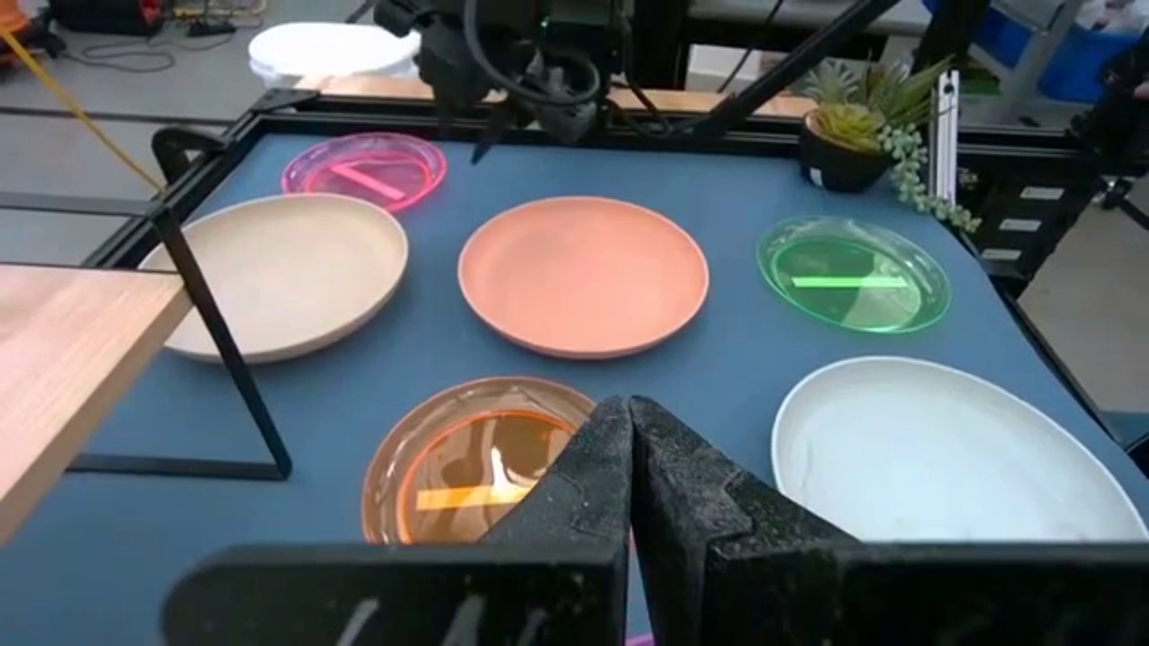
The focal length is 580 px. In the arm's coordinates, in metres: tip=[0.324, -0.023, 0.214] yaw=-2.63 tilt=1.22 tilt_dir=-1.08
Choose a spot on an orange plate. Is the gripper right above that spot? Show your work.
Orange plate: pixel (478, 456)
Where the gripper would land: below the picture
Gap right in the picture ≈ -0.064 m
Gap up in the picture ≈ 0.151 m
Picture right, in the arm's axes = (cos(yaw), sin(yaw)) = (cos(-2.63), sin(-2.63)) = (-0.872, -0.490)
Picture up, in the arm's axes = (-sin(yaw), cos(yaw)) = (0.490, -0.872)
Move = gap right · picture right + gap up · picture up = -0.064 · (-0.872, -0.490) + 0.151 · (0.490, -0.872) = (0.130, -0.100) m
Goal = tip + move = (0.324, -0.023) + (0.130, -0.100) = (0.454, -0.123) m
Length of the move = √(0.130² + (-0.100)²) = 0.164 m
Lined up (within 0.02 m)? 0.164 ≥ 0.02, so no
